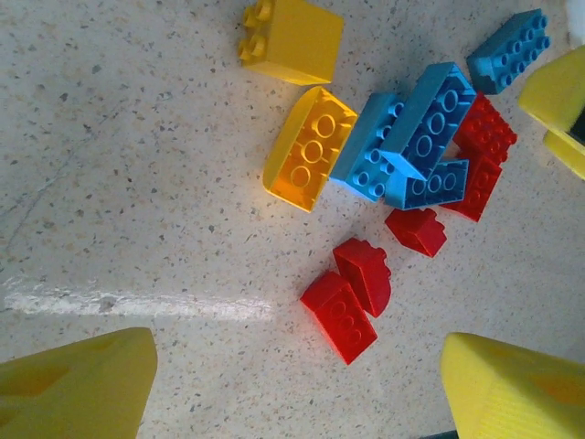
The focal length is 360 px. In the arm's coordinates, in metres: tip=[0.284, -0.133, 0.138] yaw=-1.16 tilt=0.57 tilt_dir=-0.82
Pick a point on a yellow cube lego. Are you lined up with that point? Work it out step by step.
Yellow cube lego: at (291, 43)
Spot straight below the gripper: (182, 225)
Error right in the image: about 0.052 m
Error up in the image: about 0.091 m
Image right, in the arm's axes = (cos(yaw), sin(yaw)) = (cos(-1.16), sin(-1.16)) = (0.399, -0.917)
Image up, in the arm's axes = (-sin(yaw), cos(yaw)) = (0.917, 0.399)
Move = error right * image right + error up * image up = 0.052 * (0.399, -0.917) + 0.091 * (0.917, 0.399) = (0.104, -0.011) m
Goal = tip + move = (0.284, -0.133) + (0.104, -0.011) = (0.388, -0.144) m
Length of the move = sqrt(0.104^2 + (-0.011)^2) = 0.105 m
Lined up (within 0.02 m)? 0.105 >= 0.02, so no
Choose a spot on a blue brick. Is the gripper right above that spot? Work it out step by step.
Blue brick: at (500, 59)
Spot straight below the gripper: (182, 225)
Error right in the image: about 0.225 m
Error up in the image: about 0.095 m
Image right, in the arm's axes = (cos(yaw), sin(yaw)) = (cos(-1.16), sin(-1.16)) = (0.399, -0.917)
Image up, in the arm's axes = (-sin(yaw), cos(yaw)) = (0.917, 0.399)
Move = error right * image right + error up * image up = 0.225 * (0.399, -0.917) + 0.095 * (0.917, 0.399) = (0.177, -0.168) m
Goal = tip + move = (0.284, -0.133) + (0.177, -0.168) = (0.461, -0.301) m
Length of the move = sqrt(0.177^2 + (-0.168)^2) = 0.244 m
Lined up (within 0.02 m)? 0.244 >= 0.02, so no
